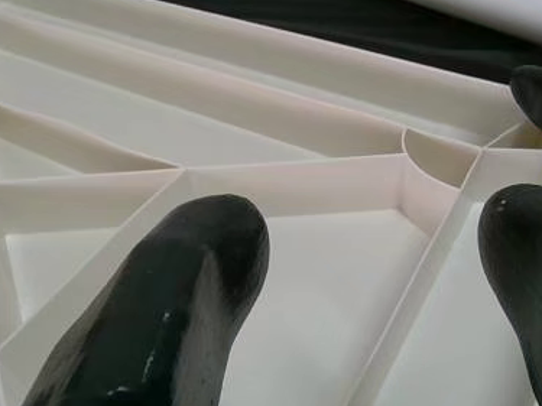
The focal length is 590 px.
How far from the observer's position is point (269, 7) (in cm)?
41.3

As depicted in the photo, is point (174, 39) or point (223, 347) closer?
point (223, 347)

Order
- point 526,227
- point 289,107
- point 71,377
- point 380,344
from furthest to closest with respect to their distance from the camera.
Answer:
point 289,107 → point 380,344 → point 526,227 → point 71,377

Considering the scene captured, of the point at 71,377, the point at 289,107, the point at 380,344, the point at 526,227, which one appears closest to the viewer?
the point at 71,377

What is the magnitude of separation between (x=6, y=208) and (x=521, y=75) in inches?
8.64

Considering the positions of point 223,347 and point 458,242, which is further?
point 458,242

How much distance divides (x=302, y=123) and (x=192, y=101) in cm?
6.8

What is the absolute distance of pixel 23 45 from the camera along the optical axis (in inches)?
14.50

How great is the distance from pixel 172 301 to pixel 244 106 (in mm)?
230

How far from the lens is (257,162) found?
0.262 m

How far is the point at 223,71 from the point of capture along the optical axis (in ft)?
1.061

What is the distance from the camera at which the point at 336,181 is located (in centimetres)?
23.4

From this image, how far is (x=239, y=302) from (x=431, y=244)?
0.395ft

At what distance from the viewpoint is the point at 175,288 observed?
0.069 metres

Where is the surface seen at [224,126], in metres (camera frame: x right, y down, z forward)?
(-0.022, -0.037, 0.291)

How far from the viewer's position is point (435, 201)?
0.219 metres

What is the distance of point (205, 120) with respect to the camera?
0.979ft

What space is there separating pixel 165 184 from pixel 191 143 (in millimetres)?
46

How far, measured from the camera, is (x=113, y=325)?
0.065 meters

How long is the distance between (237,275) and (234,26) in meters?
0.257

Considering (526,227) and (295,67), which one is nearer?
(526,227)

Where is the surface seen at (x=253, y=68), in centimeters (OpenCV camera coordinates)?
(-0.9, -7.4, 32.5)

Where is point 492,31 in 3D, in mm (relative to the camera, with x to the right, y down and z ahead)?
(142, -110, 364)
